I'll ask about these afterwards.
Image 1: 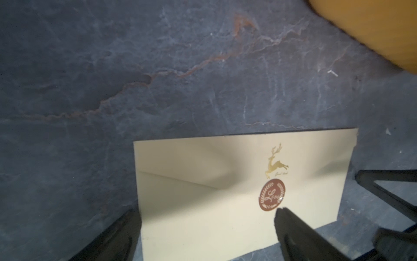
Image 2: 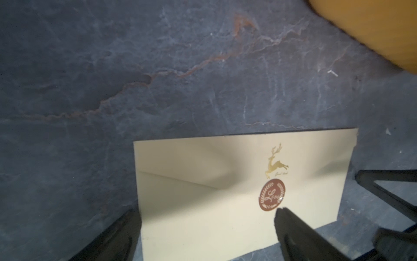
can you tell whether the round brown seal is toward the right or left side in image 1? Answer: Right
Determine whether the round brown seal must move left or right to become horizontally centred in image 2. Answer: Left
